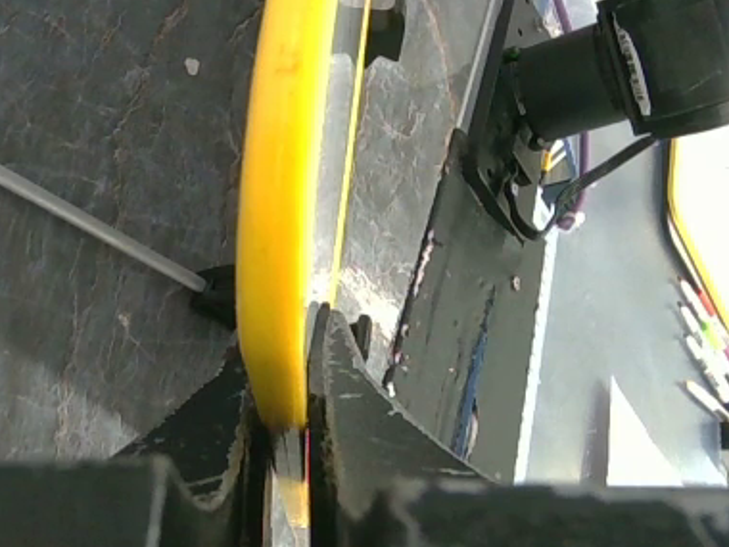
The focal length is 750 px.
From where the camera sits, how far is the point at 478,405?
39.0 centimetres

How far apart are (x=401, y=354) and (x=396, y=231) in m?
0.058

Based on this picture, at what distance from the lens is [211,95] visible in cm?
27.1

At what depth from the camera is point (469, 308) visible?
40.2 centimetres

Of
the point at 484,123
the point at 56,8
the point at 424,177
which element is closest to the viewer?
the point at 56,8

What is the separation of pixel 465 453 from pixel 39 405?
0.728 ft

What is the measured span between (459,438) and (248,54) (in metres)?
0.202

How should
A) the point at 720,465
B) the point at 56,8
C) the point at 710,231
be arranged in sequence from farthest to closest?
the point at 710,231, the point at 720,465, the point at 56,8

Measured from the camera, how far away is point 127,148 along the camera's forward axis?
9.23 inches

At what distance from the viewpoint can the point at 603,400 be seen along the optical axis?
0.540m

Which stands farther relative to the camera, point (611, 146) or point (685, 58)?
point (611, 146)

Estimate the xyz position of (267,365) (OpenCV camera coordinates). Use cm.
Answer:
(-1.2, 1.1, 8.9)

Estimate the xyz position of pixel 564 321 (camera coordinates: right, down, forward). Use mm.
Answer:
(130, 31, 508)

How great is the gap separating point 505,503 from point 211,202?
23.9cm

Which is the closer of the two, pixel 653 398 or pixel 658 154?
pixel 653 398

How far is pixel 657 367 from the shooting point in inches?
25.87

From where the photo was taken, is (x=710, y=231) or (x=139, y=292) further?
(x=710, y=231)

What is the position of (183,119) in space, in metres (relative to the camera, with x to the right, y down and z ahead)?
(-0.064, -0.054, 0.257)

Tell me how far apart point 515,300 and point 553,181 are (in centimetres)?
12.4

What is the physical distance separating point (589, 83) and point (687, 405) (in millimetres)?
386

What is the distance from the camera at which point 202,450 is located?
0.265ft

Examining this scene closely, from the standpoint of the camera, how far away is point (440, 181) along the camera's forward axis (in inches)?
16.02

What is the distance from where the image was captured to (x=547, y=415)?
0.459m
